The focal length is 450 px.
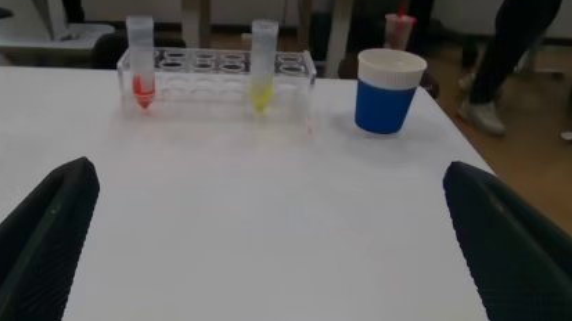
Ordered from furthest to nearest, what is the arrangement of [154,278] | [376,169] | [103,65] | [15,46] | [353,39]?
[353,39]
[15,46]
[103,65]
[376,169]
[154,278]

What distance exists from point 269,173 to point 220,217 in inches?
3.59

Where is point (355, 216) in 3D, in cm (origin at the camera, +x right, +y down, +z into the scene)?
(6.5, 5.4, 43.5)

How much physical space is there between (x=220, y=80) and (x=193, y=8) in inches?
51.50

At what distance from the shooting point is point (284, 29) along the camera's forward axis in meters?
3.512

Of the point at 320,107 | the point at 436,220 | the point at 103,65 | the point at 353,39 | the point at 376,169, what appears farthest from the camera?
the point at 353,39

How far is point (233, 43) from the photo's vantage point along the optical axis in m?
3.183

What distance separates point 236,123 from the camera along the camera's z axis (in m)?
0.574

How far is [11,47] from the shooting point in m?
2.028

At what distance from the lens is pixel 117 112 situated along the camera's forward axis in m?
0.573

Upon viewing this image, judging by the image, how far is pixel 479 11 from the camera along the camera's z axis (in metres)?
3.565

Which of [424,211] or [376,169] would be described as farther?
[376,169]

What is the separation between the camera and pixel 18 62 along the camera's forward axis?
2084mm

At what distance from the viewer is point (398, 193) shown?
18.66 inches

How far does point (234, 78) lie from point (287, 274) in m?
0.304

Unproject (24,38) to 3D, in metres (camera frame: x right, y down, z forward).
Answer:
(-1.260, -0.593, 2.080)

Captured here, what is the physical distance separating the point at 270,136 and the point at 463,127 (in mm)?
1985

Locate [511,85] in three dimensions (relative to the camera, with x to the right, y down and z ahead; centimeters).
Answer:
(133.7, -44.4, 287.5)

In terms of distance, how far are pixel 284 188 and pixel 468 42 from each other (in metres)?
2.935

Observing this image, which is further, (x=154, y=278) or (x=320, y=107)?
(x=320, y=107)

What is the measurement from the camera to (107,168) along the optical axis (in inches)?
18.32

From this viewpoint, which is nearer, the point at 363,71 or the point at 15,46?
the point at 363,71

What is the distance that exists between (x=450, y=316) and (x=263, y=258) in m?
0.149
